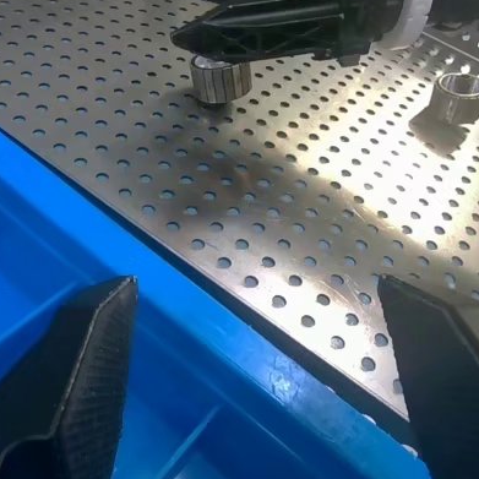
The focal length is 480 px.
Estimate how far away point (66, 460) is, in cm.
6.4
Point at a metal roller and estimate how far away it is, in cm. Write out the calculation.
Position in the image: (222, 81)
Edge pixels: (192, 80), (251, 80)
Span in the image = 251 - 192 = 59 px
Actual span ≈ 3.7 cm
Distance = focal length × actual span / span in the image = 480 × 3.7 / 59 = 30.1 cm
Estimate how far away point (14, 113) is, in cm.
26.6
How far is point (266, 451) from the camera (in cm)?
13.0
